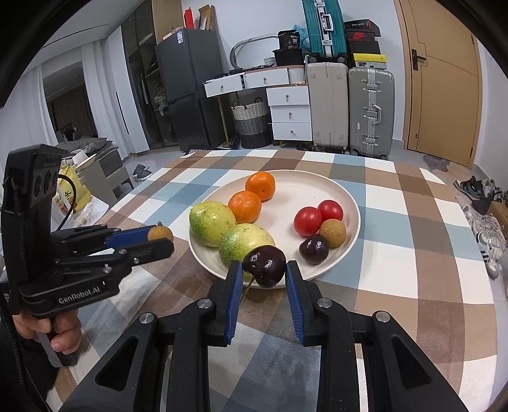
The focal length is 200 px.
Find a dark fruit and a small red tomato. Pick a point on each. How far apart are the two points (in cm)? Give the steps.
Dark fruit: at (265, 262), depth ~ 11.3 cm
Small red tomato: at (307, 222), depth ~ 19.3 cm
Gap across the image ~ 4.9 cm
Depth gap = 19.3 - 11.3 = 8.0 cm
Total distance = sqrt(gap across the image**2 + depth gap**2) = sqrt(4.9**2 + 8.0**2) = 9.4 cm
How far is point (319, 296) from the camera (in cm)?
8.5
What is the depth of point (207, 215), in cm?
18.7
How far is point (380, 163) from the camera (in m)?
0.331
